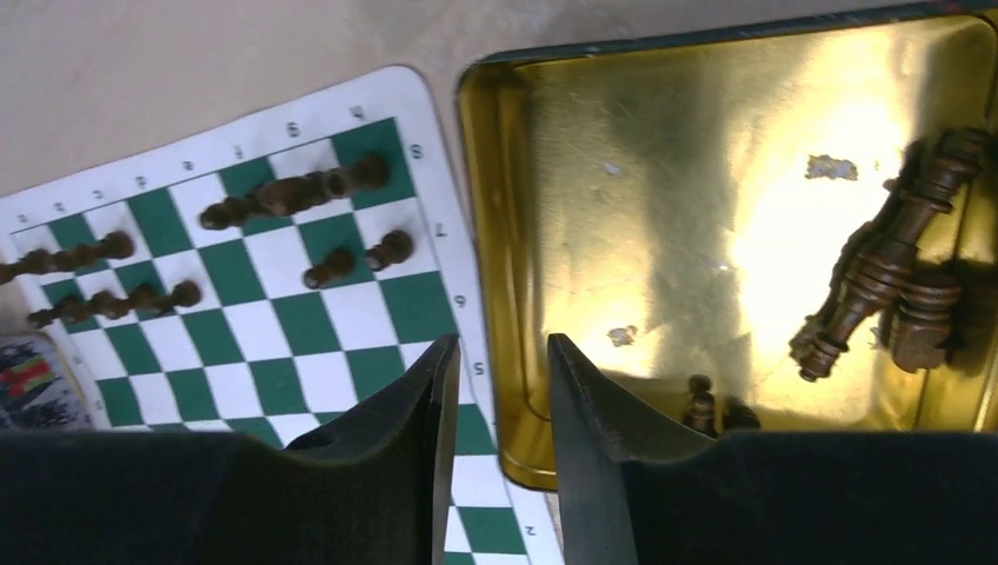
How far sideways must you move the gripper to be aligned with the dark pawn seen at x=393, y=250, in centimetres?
left by 5.3 cm
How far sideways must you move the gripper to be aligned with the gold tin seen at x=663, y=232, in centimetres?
right by 6.7 cm
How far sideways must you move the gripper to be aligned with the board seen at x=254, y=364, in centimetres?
left by 15.4 cm
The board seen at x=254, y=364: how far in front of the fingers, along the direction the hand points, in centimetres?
7.8 cm
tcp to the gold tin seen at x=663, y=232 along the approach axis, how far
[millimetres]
71 mm
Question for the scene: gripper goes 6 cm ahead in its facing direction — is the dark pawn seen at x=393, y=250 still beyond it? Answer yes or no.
yes
